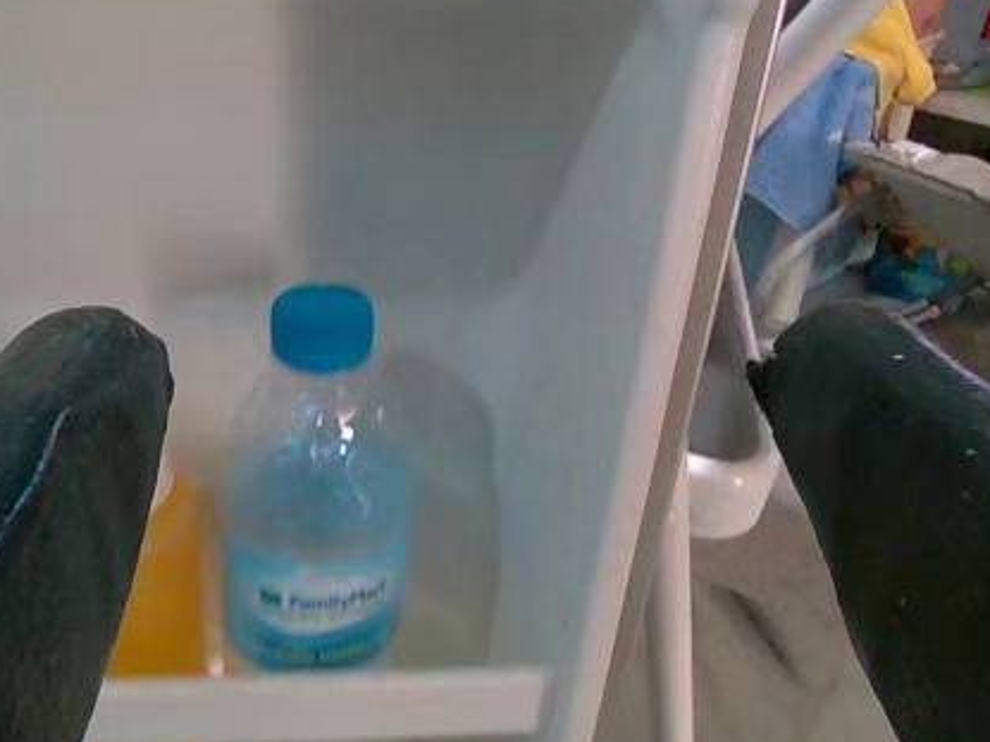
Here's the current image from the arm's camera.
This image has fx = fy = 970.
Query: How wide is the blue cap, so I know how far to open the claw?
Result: 28 mm
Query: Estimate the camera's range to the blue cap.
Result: 265 mm
